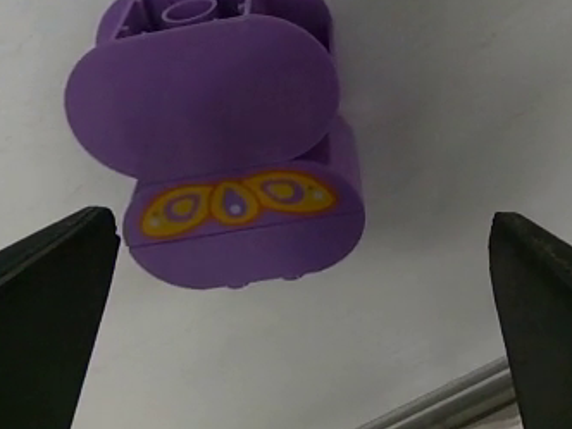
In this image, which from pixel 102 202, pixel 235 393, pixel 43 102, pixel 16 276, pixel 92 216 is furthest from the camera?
pixel 235 393

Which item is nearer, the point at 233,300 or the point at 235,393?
the point at 233,300

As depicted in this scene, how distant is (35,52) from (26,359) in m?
0.10

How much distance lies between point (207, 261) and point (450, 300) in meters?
0.10

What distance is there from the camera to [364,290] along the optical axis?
0.24 metres

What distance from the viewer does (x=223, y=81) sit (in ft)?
0.49

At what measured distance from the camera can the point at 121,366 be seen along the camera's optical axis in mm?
263

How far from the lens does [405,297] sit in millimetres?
239

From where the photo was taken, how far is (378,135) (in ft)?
0.64

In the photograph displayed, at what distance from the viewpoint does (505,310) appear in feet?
0.45

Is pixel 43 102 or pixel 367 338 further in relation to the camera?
pixel 367 338

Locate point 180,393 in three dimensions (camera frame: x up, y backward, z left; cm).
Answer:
(-6.9, -27.4, 4.1)

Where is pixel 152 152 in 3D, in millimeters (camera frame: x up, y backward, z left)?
(15, -161, 31)

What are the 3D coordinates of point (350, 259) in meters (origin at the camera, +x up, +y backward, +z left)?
(-0.015, -0.227, -0.022)

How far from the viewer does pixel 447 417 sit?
0.933 ft

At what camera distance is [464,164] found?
0.664ft

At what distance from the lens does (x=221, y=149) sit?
0.529ft

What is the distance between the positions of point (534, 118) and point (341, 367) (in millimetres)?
123

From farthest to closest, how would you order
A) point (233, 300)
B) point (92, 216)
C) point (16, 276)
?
1. point (233, 300)
2. point (92, 216)
3. point (16, 276)

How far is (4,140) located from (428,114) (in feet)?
0.40

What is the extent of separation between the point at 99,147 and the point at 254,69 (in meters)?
0.04

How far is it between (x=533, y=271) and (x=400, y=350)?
5.75 inches
